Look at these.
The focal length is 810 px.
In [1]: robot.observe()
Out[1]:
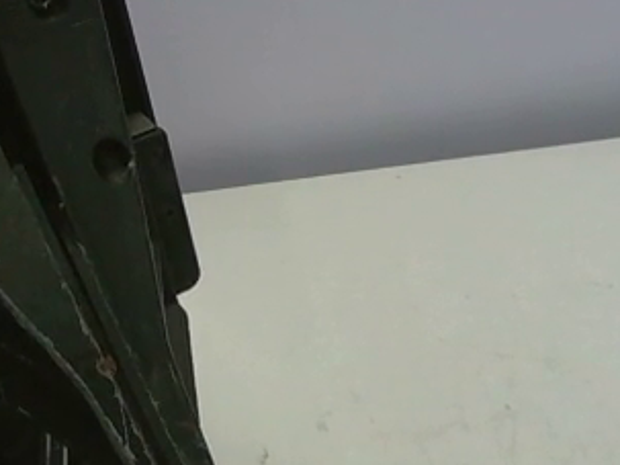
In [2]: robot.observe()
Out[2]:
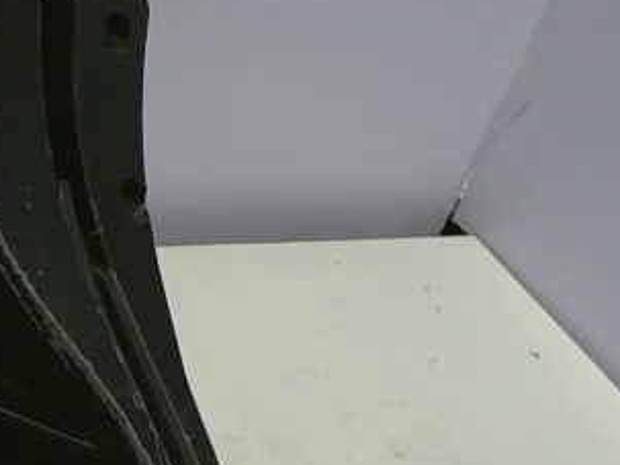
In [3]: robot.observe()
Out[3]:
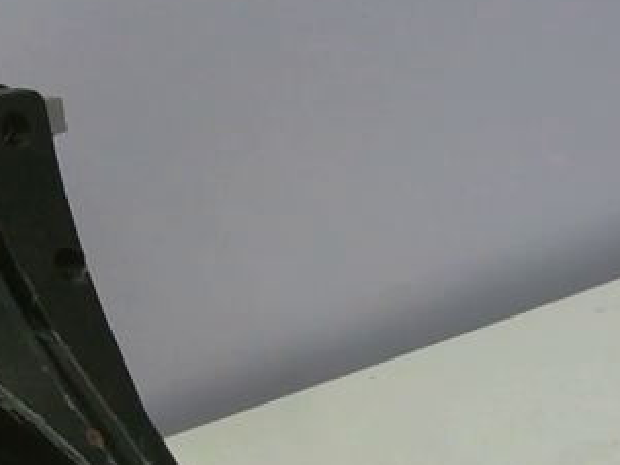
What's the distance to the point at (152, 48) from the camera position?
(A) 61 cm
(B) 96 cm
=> (A) 61 cm
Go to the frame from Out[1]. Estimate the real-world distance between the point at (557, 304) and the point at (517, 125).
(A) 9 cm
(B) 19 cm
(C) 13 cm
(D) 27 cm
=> (D) 27 cm
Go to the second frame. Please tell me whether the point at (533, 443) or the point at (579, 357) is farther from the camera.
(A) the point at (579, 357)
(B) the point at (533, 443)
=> (A) the point at (579, 357)
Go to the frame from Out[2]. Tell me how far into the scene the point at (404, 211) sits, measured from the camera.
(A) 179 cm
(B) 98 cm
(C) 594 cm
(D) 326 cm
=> (B) 98 cm
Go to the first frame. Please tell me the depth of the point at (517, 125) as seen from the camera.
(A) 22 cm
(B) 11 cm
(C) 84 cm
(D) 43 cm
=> (C) 84 cm
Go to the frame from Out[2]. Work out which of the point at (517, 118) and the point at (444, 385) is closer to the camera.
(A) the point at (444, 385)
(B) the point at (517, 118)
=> (A) the point at (444, 385)
